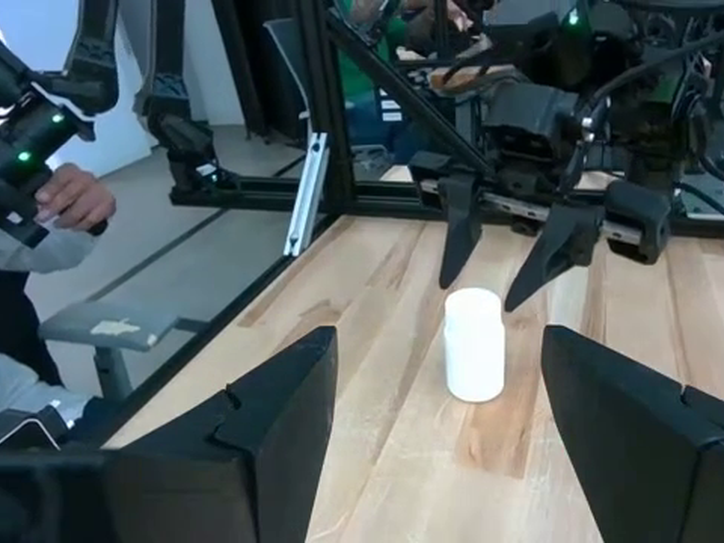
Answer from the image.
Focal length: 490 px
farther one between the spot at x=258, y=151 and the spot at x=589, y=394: The spot at x=258, y=151.
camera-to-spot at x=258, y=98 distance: 151.6 inches.
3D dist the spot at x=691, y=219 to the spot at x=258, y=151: 135.4 inches.
